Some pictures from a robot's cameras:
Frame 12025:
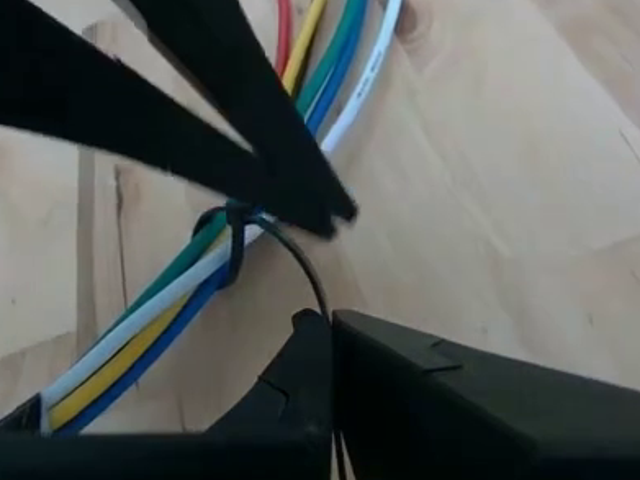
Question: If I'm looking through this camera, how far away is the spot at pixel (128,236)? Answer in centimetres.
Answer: About 18.1 cm.

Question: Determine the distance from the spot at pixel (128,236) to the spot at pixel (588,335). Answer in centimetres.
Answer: About 14.1 cm apart.

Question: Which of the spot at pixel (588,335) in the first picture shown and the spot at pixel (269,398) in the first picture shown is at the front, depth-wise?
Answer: The spot at pixel (269,398) in the first picture shown is closer to the camera.

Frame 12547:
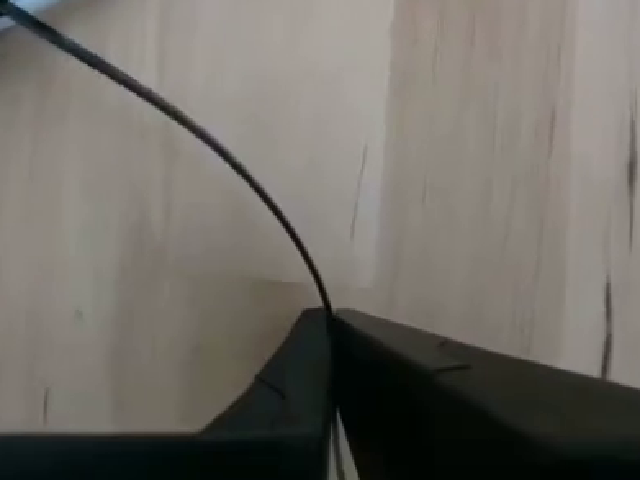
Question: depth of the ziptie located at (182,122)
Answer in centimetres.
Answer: It's about 10.5 cm away.

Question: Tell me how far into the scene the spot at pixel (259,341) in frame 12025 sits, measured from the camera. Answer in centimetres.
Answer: The camera is 14.8 cm from the spot at pixel (259,341) in frame 12025.

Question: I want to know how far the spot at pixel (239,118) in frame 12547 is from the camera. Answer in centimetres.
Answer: It's 10.7 cm away.

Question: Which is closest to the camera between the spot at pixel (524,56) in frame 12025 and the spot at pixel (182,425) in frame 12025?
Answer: The spot at pixel (182,425) in frame 12025, it seems.

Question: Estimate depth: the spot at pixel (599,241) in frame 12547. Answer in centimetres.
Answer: About 12.1 cm.

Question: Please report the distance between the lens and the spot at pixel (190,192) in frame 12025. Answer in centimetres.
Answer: I'd say 18.3 cm.

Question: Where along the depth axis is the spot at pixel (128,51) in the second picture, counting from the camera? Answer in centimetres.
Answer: Somewhere near 10.4 cm.

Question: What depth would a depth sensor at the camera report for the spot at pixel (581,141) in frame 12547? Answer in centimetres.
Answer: 12.2 cm from the camera.

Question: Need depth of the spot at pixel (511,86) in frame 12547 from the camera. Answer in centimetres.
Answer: Around 11.9 cm.

